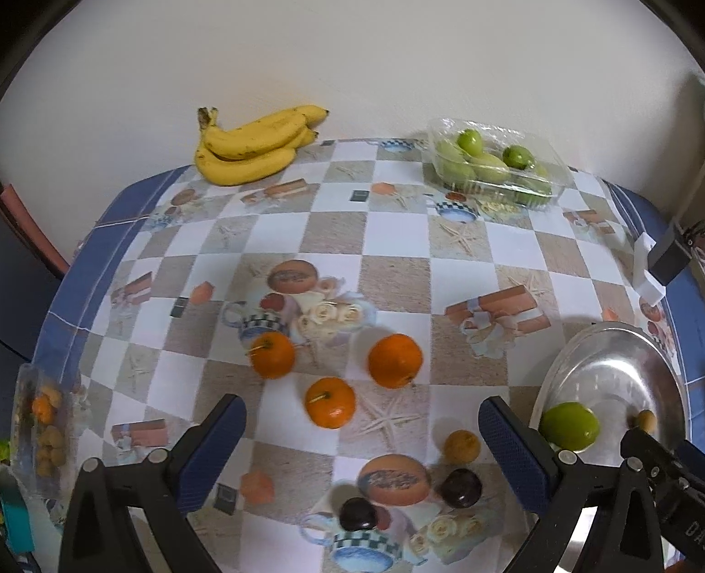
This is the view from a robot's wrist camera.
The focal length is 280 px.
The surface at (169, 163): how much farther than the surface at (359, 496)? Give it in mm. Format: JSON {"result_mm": 313}
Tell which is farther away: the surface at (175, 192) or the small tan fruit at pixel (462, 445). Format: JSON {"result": "surface at (175, 192)"}
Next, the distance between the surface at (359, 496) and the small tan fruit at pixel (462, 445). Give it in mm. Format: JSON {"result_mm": 81}
